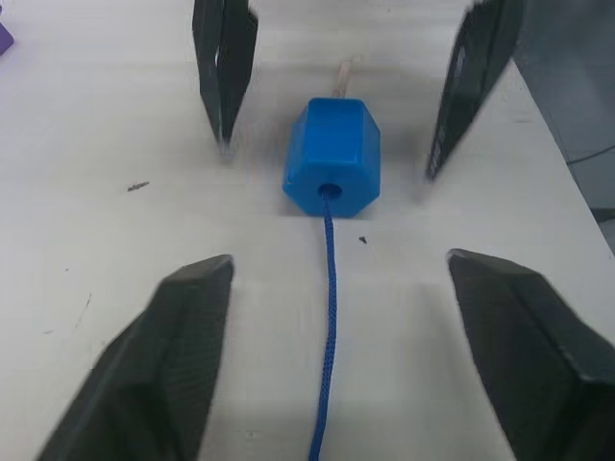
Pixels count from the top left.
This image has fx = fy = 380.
[request] Can you tell how far the spot at [83, 353] is from the camera in cm?
[reply] Estimated at 11.1 cm.
[request] Can you tell how far the spot at [522, 319] is from the camera in cm?
[reply] Estimated at 6.5 cm.
[request] Can you tell how far the spot at [302, 258] is from the camera in cm?
[reply] Estimated at 12.6 cm.
[request] Can you tell how far the spot at [292, 385] is from the camera in cm?
[reply] Estimated at 10.3 cm.
[request] Can you tell how far the spot at [242, 19] is from the camera in cm?
[reply] Estimated at 13.1 cm.
[request] Can you tell how far the spot at [268, 145] is from the camera in cm?
[reply] Estimated at 15.7 cm.
